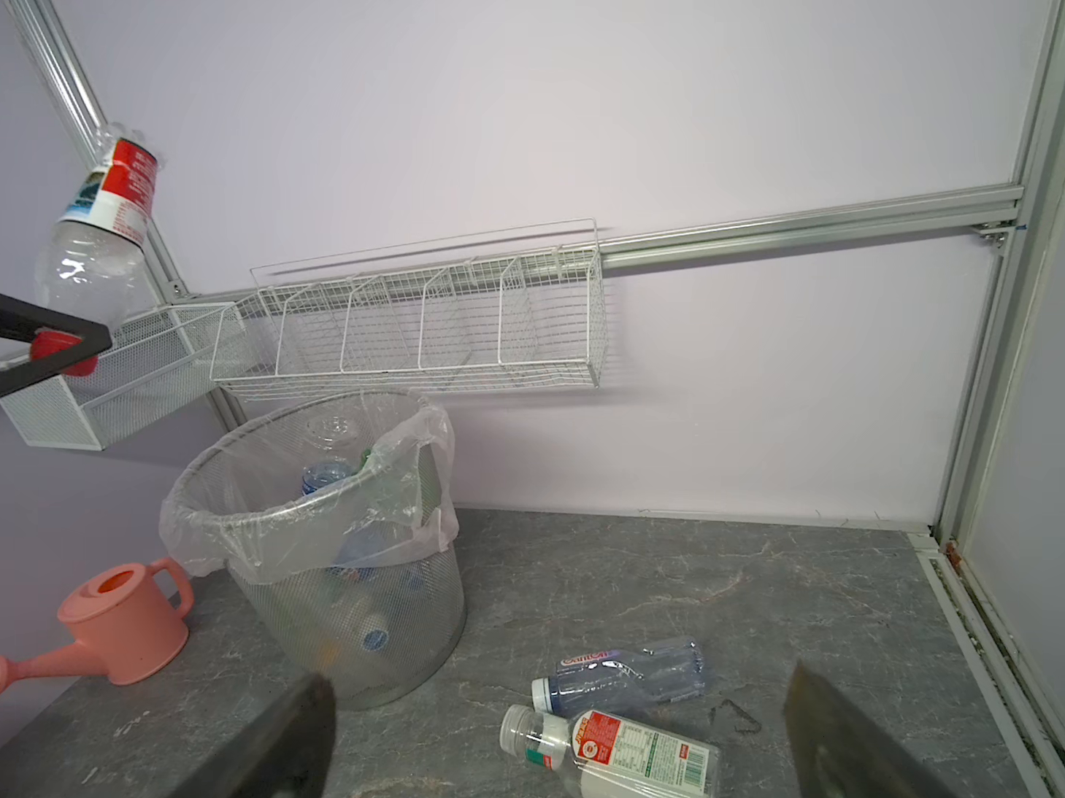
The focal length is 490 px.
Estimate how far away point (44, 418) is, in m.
0.621
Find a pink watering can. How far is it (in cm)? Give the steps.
Pixel: (116, 621)
Endpoints: (65, 600), (111, 683)
Size in pixels = sqrt((111 - 65)**2 + (683 - 600)**2) = 95 px
Real size ~ 12.0 cm
Depth = focal length * real size / size in pixels = 490 * 12.0 / 95 = 61.9 cm
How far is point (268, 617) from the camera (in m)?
0.495
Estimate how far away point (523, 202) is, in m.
0.640
